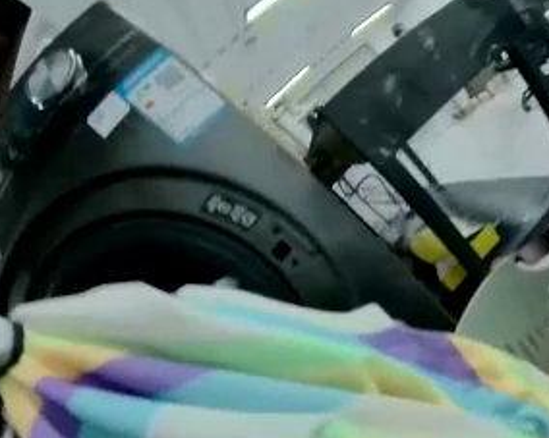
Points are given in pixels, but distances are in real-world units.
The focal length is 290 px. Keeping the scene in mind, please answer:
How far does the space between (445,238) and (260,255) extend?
416mm

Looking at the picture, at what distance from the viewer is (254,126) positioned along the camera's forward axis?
328mm

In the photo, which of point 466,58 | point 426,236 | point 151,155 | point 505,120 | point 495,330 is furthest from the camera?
point 505,120

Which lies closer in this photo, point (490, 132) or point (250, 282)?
point (250, 282)

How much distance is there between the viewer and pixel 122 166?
0.31 meters

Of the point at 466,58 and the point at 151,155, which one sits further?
the point at 466,58

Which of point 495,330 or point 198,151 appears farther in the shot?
point 198,151

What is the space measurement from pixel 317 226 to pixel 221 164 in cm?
11.8

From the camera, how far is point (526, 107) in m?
2.13

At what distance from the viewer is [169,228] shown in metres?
0.33

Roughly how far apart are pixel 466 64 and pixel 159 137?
549 mm

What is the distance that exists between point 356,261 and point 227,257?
14.4 cm

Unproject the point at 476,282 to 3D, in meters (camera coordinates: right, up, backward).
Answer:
(0.472, -0.128, -0.569)

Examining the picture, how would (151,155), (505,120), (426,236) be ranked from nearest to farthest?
1. (151,155)
2. (426,236)
3. (505,120)

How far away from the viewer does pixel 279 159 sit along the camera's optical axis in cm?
32.7

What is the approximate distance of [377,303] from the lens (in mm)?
322

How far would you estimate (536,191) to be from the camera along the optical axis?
0.61 metres

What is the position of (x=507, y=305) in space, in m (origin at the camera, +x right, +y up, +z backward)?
(0.211, -0.069, -0.202)

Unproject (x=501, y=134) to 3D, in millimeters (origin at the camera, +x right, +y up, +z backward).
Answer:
(1911, 917, -2170)

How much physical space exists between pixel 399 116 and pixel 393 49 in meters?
0.13

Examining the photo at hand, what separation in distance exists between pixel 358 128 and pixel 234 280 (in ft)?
1.14

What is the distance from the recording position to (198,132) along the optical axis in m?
0.32

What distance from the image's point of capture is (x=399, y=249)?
3.113 feet
